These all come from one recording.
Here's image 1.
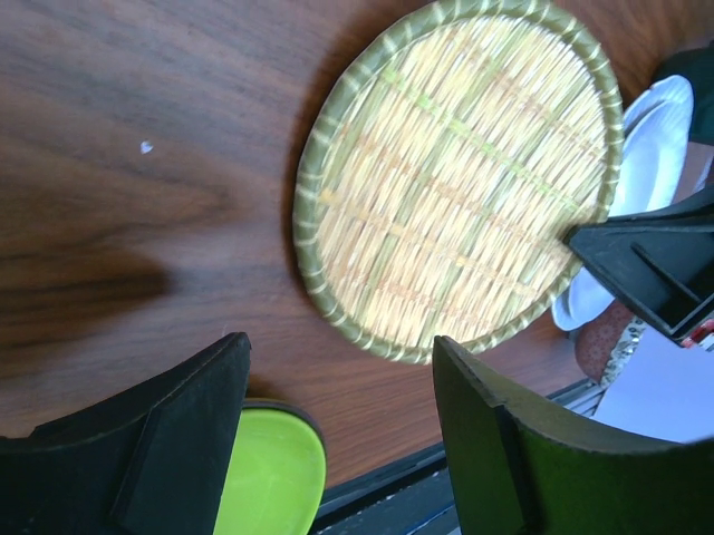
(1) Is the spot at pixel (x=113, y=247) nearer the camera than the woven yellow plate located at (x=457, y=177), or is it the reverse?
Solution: The spot at pixel (x=113, y=247)
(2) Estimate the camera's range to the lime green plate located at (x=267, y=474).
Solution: About 8.7 in
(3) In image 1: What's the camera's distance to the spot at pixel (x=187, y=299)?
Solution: About 6.5 in
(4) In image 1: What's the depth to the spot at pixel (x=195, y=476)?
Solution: About 3.9 in
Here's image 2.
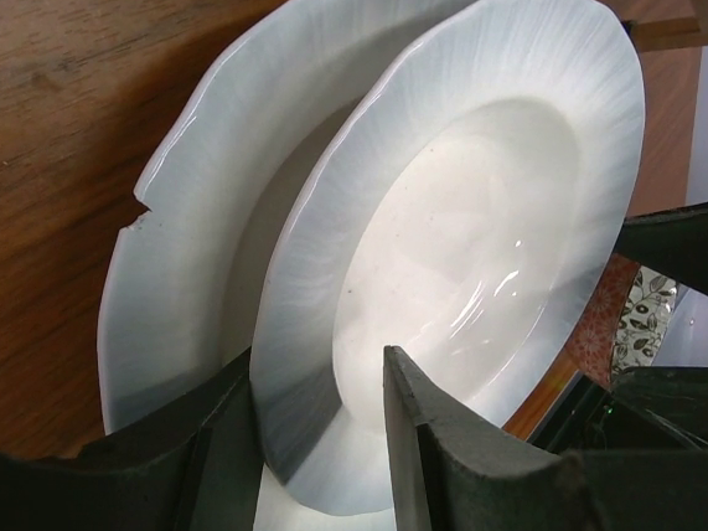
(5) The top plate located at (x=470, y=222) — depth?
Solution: About 7.6 in
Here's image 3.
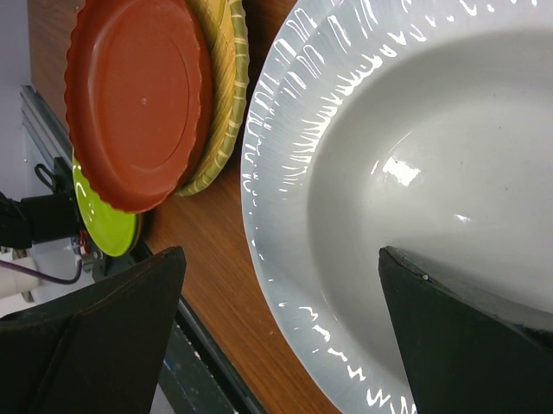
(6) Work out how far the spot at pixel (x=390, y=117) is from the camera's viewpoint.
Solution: About 5.1 in
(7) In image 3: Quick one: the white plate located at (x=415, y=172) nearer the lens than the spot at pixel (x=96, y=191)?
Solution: Yes
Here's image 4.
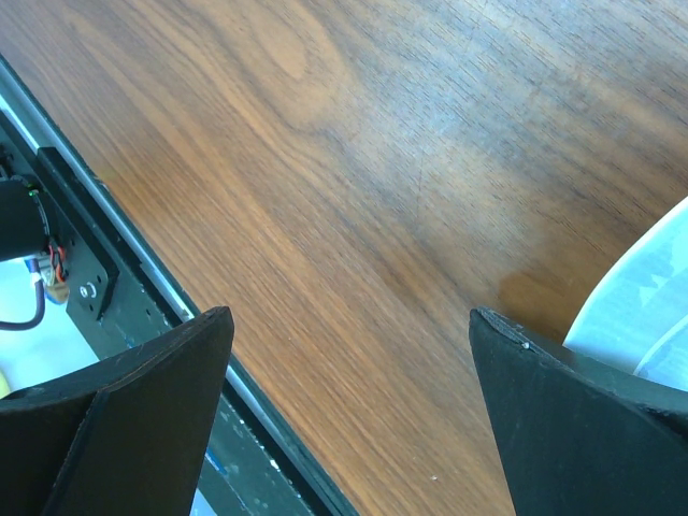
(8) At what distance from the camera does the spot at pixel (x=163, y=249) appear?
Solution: About 11.3 in
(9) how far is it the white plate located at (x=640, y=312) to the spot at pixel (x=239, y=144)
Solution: About 7.5 in
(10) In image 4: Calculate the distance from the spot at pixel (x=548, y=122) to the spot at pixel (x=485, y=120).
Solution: About 0.8 in
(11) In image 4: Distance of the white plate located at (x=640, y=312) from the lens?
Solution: About 4.0 in
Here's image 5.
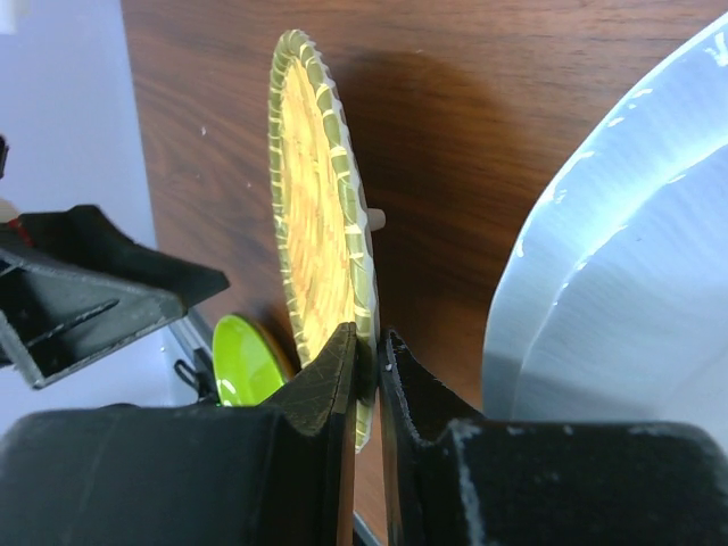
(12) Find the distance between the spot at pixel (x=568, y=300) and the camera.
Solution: About 4.0 in
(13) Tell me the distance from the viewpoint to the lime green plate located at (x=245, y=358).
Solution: About 15.2 in
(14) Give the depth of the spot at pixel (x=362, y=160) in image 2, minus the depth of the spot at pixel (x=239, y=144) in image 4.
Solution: -4.2 in
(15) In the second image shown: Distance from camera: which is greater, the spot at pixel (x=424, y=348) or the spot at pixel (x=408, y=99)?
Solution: The spot at pixel (x=424, y=348)
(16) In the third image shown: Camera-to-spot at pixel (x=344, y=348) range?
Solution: About 6.0 in
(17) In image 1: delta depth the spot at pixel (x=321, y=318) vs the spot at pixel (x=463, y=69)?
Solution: About 1.6 in
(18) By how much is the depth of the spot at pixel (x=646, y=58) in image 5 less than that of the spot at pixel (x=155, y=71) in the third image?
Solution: 5.5 in
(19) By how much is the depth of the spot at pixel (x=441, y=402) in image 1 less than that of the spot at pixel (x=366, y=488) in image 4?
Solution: 4.3 in
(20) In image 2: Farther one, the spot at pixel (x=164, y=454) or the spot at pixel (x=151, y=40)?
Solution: The spot at pixel (x=151, y=40)
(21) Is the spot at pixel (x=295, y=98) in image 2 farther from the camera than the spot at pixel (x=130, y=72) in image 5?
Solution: No
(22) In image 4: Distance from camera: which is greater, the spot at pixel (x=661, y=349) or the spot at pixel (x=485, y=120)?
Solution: The spot at pixel (x=485, y=120)
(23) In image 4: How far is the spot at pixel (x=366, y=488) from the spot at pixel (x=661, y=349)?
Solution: About 7.5 in
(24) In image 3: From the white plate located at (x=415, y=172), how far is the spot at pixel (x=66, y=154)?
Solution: About 20.4 in
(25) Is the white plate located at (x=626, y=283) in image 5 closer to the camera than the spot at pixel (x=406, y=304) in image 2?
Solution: Yes
